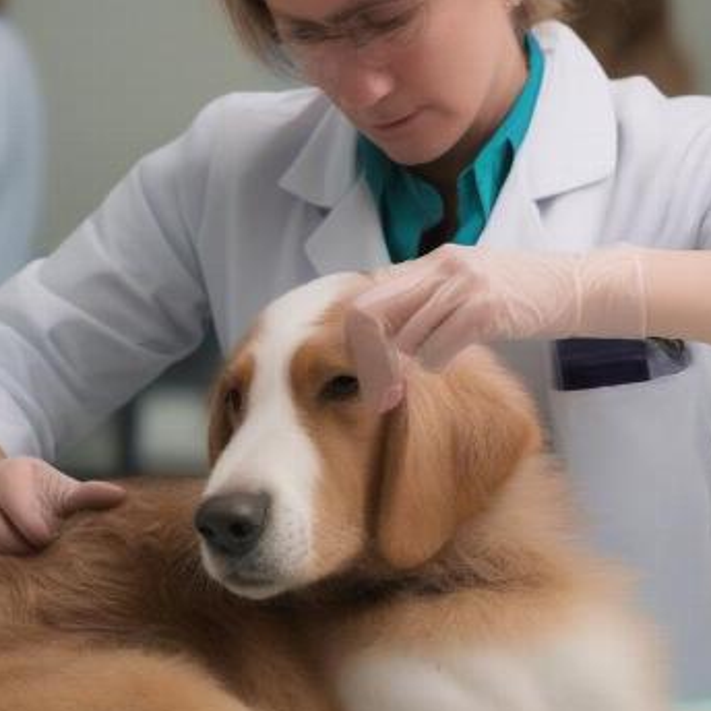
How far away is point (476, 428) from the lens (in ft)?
3.92

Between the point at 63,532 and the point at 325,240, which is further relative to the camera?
the point at 325,240

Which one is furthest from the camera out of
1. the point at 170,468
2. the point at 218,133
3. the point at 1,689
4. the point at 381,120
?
the point at 170,468

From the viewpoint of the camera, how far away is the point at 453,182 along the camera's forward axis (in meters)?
1.55

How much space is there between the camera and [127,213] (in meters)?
1.73

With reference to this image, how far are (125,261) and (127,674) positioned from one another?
24.5 inches

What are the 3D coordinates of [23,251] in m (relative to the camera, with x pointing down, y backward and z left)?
(-0.19, -3.67, 0.60)

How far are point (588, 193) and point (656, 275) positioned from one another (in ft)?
0.84

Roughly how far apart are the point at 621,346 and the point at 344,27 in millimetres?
290

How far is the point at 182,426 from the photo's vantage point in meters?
3.60

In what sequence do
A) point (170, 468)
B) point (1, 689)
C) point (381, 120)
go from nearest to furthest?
point (1, 689), point (381, 120), point (170, 468)

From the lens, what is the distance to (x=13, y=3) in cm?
371

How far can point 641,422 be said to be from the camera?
4.90 ft

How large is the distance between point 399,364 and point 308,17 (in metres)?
0.33

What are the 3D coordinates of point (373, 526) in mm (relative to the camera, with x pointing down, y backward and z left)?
(99, -1182, -10)

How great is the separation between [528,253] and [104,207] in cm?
56

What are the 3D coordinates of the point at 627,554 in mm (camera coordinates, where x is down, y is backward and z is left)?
(148, -1510, -202)

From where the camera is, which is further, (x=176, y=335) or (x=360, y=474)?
(x=176, y=335)

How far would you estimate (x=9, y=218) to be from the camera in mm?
3630

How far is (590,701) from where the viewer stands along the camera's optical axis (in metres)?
1.21

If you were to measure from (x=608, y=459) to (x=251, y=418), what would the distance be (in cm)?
38

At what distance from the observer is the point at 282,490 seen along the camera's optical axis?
1126mm
